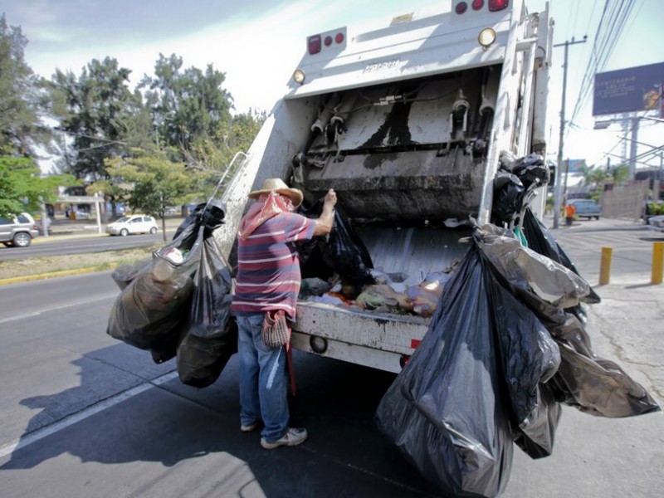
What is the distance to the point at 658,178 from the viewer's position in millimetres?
31047

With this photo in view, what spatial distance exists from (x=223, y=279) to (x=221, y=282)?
0.03 metres

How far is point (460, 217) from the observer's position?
3.47 metres

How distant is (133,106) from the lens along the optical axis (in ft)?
133

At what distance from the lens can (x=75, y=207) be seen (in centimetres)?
5450

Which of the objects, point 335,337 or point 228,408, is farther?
point 228,408

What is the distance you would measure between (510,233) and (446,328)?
0.58m

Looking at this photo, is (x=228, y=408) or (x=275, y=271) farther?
(x=228, y=408)

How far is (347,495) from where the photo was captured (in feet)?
7.02

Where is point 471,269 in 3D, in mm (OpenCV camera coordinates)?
(642, 93, 2004)

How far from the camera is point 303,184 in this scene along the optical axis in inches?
147

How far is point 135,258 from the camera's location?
12578mm

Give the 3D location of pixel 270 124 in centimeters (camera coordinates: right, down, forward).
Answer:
(-48, -97, 343)

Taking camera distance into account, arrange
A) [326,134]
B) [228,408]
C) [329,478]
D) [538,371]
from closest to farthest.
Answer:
[538,371] → [329,478] → [228,408] → [326,134]

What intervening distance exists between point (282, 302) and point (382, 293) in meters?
0.64

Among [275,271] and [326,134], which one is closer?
[275,271]

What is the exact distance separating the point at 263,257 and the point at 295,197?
1.73 ft

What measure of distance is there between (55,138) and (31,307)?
97.3ft

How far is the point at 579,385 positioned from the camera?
2027mm

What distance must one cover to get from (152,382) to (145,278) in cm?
144

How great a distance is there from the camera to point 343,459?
245cm

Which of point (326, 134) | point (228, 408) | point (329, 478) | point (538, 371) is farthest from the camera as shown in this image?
point (326, 134)

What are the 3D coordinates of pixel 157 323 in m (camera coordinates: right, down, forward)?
(-1.05, 0.45, 2.63)
